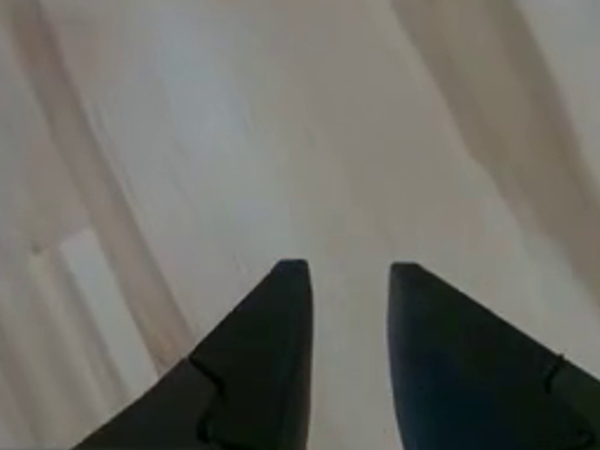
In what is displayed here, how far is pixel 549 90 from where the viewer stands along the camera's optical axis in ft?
0.638

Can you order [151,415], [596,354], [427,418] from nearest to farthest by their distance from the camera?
1. [151,415]
2. [427,418]
3. [596,354]

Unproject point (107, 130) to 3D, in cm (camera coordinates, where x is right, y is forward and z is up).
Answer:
(-5.0, 19.5, 2.5)

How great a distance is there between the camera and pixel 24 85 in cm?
19.7

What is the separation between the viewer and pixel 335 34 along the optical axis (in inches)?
7.79

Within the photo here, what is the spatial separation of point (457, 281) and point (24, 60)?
0.126 metres

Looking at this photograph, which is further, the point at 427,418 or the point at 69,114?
the point at 69,114

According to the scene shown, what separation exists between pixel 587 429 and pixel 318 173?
13.4 centimetres

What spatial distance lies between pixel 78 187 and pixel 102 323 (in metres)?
0.035

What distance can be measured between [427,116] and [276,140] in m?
0.039

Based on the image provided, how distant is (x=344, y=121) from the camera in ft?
0.638

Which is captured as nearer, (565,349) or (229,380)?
(229,380)

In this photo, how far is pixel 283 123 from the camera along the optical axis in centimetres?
19.5

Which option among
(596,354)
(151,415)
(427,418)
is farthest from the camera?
(596,354)

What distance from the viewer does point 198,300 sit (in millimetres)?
189

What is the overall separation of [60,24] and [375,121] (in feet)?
0.289

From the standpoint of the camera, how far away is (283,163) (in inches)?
7.61

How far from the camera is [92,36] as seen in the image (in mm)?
199

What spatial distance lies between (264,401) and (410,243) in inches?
4.96

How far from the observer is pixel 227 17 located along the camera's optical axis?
0.653 ft

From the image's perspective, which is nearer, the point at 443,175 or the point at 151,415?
the point at 151,415

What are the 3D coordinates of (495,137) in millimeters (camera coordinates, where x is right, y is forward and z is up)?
(49, 193, 22)

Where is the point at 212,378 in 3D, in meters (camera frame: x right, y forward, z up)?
(-0.008, 0.072, -0.014)
